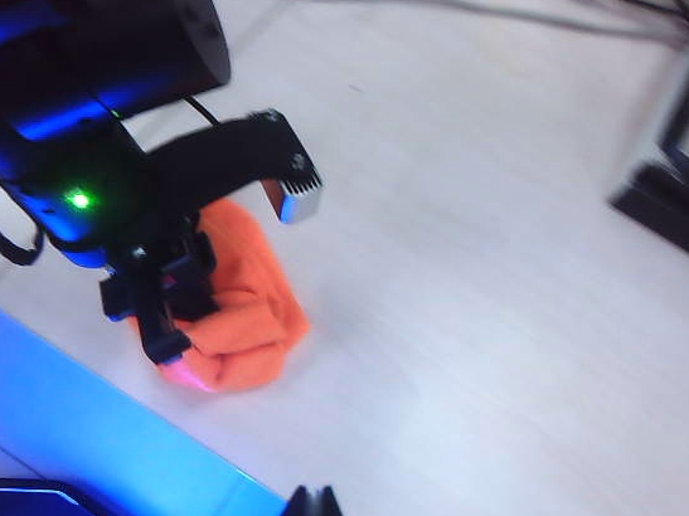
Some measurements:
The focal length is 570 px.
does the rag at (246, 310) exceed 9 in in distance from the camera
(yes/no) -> yes
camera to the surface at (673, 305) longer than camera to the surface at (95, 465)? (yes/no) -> no
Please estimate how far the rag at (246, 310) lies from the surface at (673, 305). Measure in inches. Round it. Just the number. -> 13
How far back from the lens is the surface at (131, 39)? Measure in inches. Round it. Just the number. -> 8
